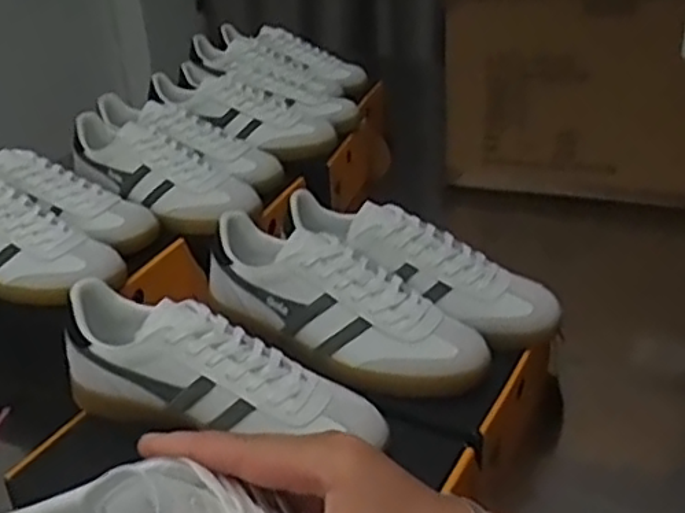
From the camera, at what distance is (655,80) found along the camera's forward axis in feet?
3.55

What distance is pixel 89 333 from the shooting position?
632mm

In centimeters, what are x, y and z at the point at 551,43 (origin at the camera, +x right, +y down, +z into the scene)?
(30.9, -31.7, 116.4)

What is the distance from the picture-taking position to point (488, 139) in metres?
1.35

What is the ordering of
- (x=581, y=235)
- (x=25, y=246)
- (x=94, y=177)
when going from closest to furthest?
(x=25, y=246) < (x=94, y=177) < (x=581, y=235)

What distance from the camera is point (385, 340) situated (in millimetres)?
675

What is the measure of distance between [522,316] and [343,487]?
46.8 cm

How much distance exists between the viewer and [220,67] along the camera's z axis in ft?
4.50

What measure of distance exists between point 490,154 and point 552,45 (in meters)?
0.25

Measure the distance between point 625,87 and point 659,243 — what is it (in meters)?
0.33

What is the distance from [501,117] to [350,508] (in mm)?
1102

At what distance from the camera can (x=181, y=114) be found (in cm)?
107.5

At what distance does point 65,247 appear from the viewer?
84.5cm

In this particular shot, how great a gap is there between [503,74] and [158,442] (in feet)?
3.52

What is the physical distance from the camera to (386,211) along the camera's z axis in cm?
76.6

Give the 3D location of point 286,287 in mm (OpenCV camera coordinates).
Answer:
(-51, 28, 703)

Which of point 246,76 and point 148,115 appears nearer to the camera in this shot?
point 148,115

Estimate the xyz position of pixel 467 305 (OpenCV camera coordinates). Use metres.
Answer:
(0.115, 0.045, 0.724)

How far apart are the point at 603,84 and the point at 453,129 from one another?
0.32 metres

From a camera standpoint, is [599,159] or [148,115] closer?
[148,115]

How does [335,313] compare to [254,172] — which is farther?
[254,172]

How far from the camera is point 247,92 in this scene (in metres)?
1.16

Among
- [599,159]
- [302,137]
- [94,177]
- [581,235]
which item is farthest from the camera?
[581,235]
